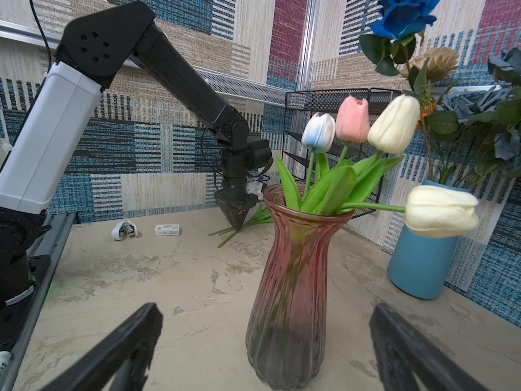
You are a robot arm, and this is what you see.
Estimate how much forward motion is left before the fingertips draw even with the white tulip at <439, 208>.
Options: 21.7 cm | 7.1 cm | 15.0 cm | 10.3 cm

7.1 cm

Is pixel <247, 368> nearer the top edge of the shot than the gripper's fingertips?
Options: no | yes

no

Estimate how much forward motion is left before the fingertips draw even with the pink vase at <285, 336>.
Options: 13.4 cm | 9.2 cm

9.2 cm

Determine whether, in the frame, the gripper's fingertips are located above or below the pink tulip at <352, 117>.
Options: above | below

below

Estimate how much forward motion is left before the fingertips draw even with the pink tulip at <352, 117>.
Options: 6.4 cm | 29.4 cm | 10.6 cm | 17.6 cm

17.6 cm

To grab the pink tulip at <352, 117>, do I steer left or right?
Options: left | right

right

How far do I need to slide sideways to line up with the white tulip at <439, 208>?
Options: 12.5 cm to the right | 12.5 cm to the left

12.5 cm to the right

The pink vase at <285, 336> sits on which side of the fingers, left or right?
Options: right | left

right

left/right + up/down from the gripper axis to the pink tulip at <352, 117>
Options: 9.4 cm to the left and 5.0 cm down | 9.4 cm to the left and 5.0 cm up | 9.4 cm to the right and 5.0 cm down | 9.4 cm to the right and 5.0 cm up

9.4 cm to the right and 5.0 cm up

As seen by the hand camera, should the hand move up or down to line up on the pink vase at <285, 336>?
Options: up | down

down

